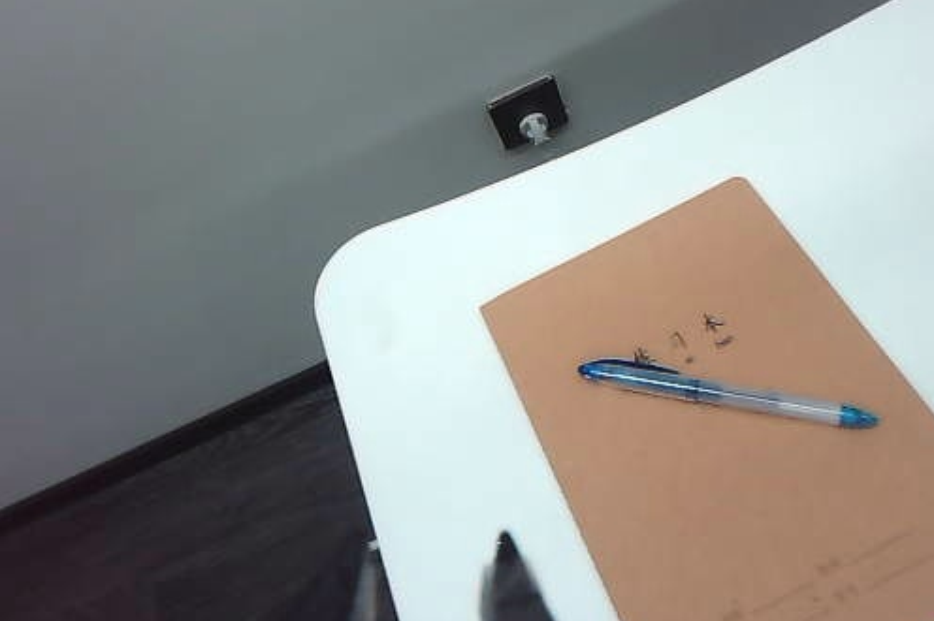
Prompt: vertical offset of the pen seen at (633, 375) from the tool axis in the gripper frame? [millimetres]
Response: down 218 millimeters

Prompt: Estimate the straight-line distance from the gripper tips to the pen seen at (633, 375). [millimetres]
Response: 378 millimeters

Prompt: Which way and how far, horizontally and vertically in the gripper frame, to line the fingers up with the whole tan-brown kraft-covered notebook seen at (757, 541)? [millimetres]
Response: right 123 millimeters, then down 250 millimeters

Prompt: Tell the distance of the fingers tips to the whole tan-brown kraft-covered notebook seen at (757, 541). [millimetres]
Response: 355 millimeters

